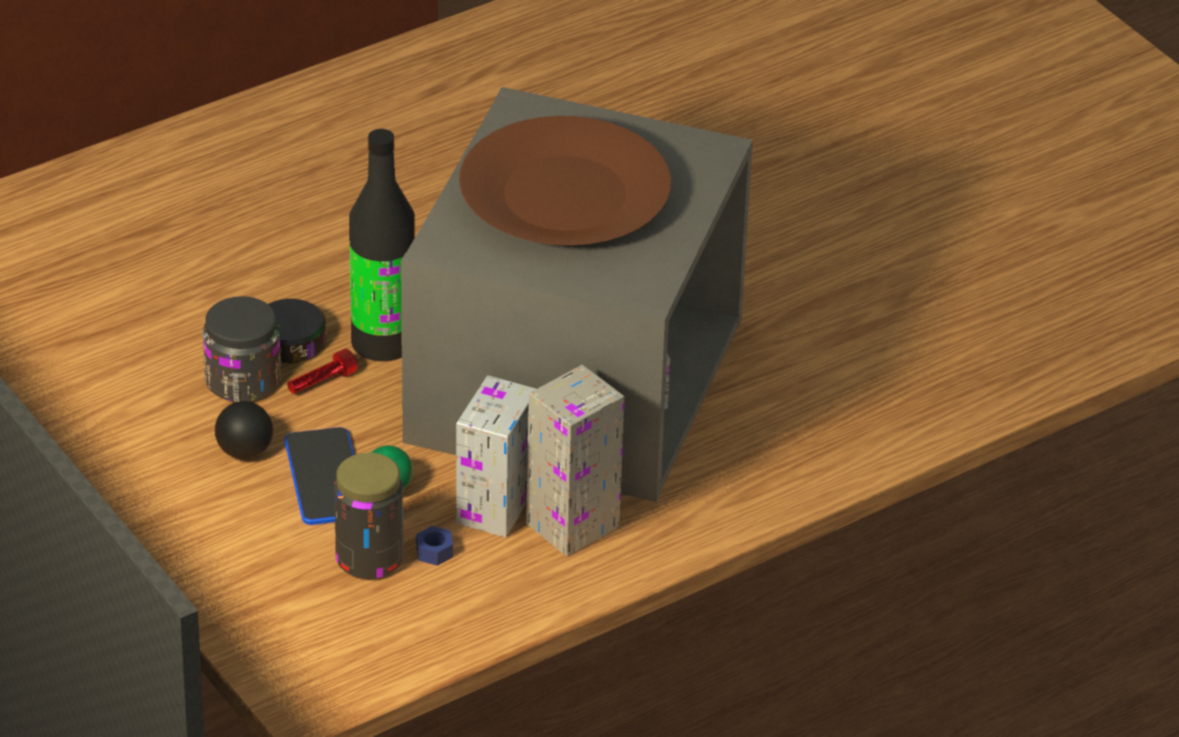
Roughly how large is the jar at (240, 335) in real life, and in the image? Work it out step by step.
True size ≈ 12.0 cm
Opposite edges: (239, 296), (243, 400)
Apparent size = √((243 - 239)² + (400 - 296)²) = 104 px
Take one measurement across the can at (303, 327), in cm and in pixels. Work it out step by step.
True size ≈ 5.5 cm
Opposite edges: (280, 332), (326, 323)
Apparent size = √((326 - 280)² + (332 - 323)²) = 47 px
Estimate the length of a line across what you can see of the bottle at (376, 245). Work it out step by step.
True size ≈ 7.0 cm
Opposite edges: (349, 245), (410, 245)
Apparent size = 410 - 349 = 61 px
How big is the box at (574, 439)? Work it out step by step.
True size ≈ 21.5 cm
Opposite edges: (571, 554), (577, 367)
Apparent size = √((577 - 571)² + (554 - 367)²) = 187 px
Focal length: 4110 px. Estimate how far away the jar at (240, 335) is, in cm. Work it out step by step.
Distance = focal length · true size / apparent size = 4110 · 12.0 / 104 = 474.2 cm
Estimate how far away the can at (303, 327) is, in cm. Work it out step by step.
Distance = focal length · true size / apparent size = 4110 · 5.5 / 47 = 481.0 cm
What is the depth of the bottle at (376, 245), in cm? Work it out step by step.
Distance = focal length · true size / apparent size = 4110 · 7.0 / 61 = 471.6 cm
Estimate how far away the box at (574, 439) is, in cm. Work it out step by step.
Distance = focal length · true size / apparent size = 4110 · 21.5 / 187 = 472.5 cm
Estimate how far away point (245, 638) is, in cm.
445.4
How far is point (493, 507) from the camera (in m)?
4.56
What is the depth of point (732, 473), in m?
4.68
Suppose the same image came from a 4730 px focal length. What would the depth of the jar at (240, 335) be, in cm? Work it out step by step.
Distance = focal length · true size / apparent size = 4730 · 12.0 / 104 = 545.8 cm
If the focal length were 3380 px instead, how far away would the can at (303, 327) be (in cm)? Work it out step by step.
Distance = focal length · true size / apparent size = 3380 · 5.5 / 47 = 395.5 cm
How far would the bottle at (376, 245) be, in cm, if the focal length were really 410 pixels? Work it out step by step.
Distance = focal length · true size / apparent size = 410 · 7.0 / 61 = 47.0 cm
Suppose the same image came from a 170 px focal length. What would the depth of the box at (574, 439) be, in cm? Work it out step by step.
Distance = focal length · true size / apparent size = 170 · 21.5 / 187 = 19.5 cm
